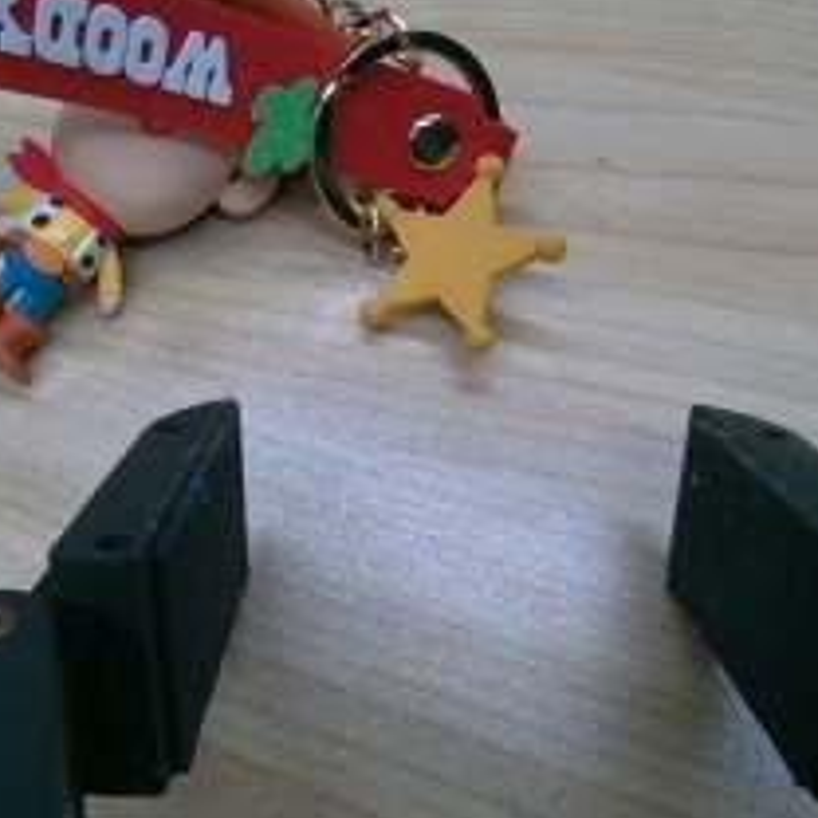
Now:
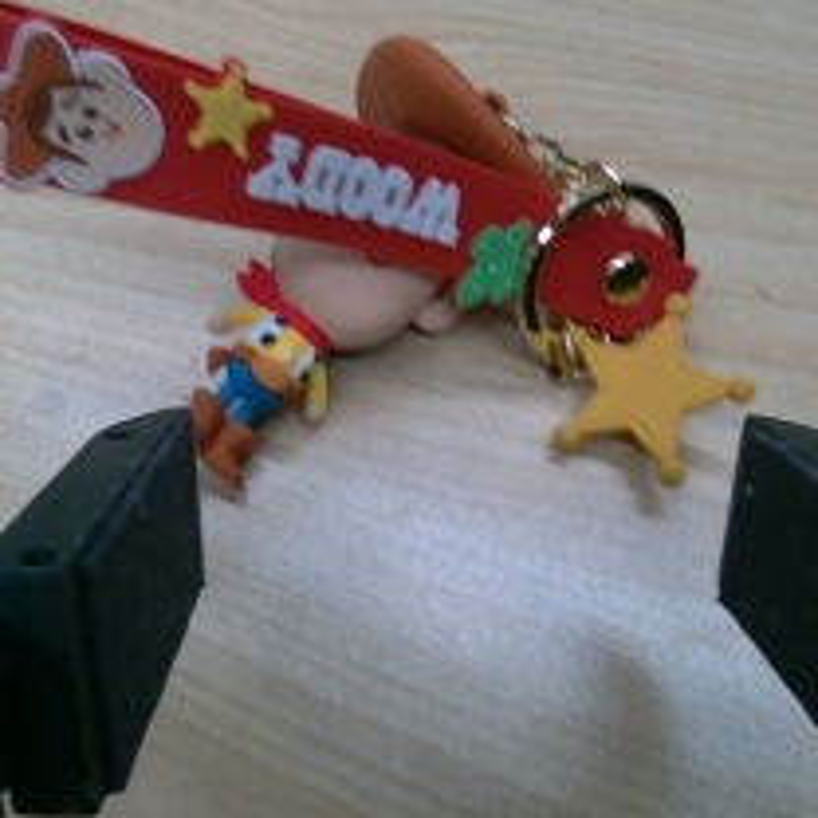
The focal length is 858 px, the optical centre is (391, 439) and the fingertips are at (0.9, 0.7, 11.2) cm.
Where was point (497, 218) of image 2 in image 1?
[277, 76]
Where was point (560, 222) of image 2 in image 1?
[342, 74]
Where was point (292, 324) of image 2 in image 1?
[71, 205]
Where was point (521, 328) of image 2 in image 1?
[321, 201]
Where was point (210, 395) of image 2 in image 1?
out of view
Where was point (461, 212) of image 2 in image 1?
[233, 69]
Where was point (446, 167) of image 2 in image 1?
[207, 16]
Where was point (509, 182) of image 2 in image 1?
[286, 36]
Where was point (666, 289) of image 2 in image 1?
[478, 151]
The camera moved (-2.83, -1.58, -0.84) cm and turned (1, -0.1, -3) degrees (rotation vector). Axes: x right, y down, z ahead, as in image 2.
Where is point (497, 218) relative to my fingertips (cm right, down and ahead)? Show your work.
Match in image 1: (277, 76)
Lens distortion: small
With the camera's turn undone = (277, 76) rotated by (-1, 0.1, 3) degrees = (298, 88)
Parallax in x = 298 − 497 = -199 px
Pixels from centre = 298 − 391 = -93 px
Depth = (focal length × move right − pixels from centre × move ahead) / parallax = (858 × (-2.83) − (-93) × (-0.84)) / (-199) = (-2428.14 − 78.12) / (-199) = -2506.26 / (-199) = 12.6 cm
Right of the camera = (x − centre x) × depth / focal length = (497 − 391) × 12.6 / 858 = 1.6 cm
Down from the camera = (y − centre y) × depth / focal length = (218 − 439) × 12.6 / 858 = -3.2 cm
From the fingertips = (right, down, depth) − fingertips = (1.6, -3.2, 12.6) − (0.9, 0.7, 11.2) = (0.7, -3.9, 1.4) cm
Would closing now pinch that exact spot? no
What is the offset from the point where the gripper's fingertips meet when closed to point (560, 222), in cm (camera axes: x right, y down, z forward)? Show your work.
Match in image 1: (342, 74)
Lens distortion: small
With the camera's turn undone = (342, 74) rotated by (-1, 0.1, 3) degrees = (362, 90)
Parallax in x = 362 − 560 = -198 px
Pixels from centre = 362 − 391 = -29 px
Depth = (focal length × move right − pixels from centre × move ahead) / parallax = (858 × (-2.83) − (-29) × (-0.84)) / (-198) = (-2428.14 − 24.36) / (-198) = -2452.5 / (-198) = 12.4 cm
Right of the camera = (x − centre x) × depth / focal length = (560 − 391) × 12.4 / 858 = 2.4 cm
Down from the camera = (y − centre y) × depth / focal length = (222 − 439) × 12.4 / 858 = -3.1 cm
From the fingertips = (right, down, depth) − fingertips = (2.4, -3.1, 12.4) − (0.9, 0.7, 11.2) = (1.5, -3.8, 1.2) cm
Would closing now pinch that exact spot? no
